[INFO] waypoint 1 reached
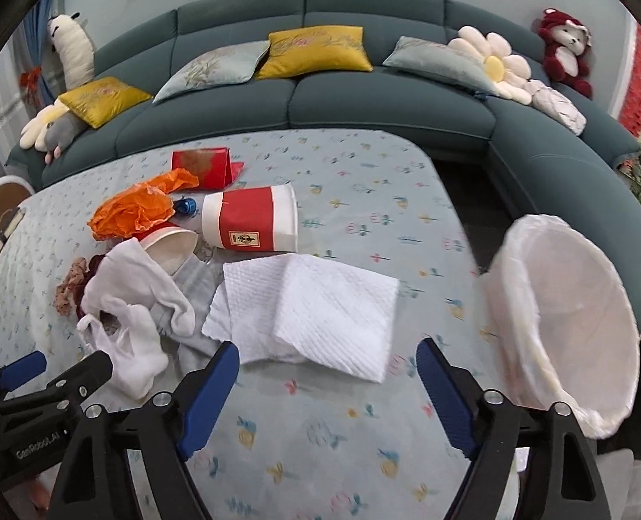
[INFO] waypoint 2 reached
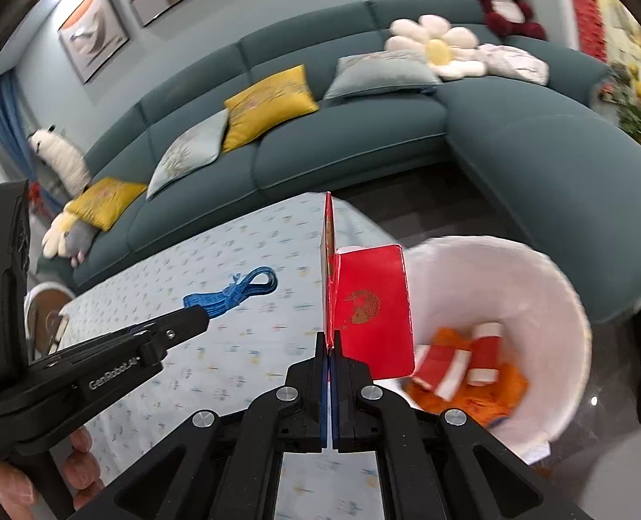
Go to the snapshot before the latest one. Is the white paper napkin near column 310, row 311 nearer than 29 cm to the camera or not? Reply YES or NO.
YES
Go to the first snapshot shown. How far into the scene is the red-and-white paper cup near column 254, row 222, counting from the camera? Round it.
about 22 cm
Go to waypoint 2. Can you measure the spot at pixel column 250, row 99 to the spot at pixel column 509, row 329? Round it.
about 121 cm
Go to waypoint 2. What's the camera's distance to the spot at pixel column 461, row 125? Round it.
about 66 cm
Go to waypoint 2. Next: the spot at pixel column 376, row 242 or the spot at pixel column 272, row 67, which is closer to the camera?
the spot at pixel column 376, row 242
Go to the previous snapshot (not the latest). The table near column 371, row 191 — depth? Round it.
about 30 cm
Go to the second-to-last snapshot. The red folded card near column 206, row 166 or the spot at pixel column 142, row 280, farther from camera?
the red folded card near column 206, row 166
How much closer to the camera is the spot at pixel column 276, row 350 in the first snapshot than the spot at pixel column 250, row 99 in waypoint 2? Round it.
82 cm
